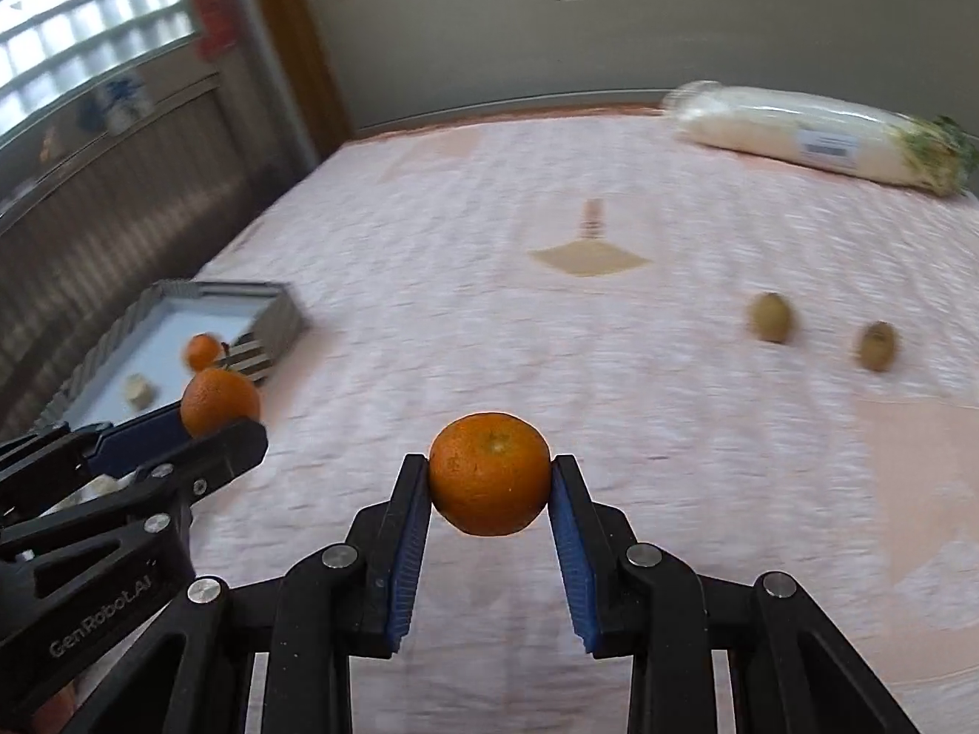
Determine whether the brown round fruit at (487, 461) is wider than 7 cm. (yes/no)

no

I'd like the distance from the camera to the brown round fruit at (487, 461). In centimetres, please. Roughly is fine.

~11 cm

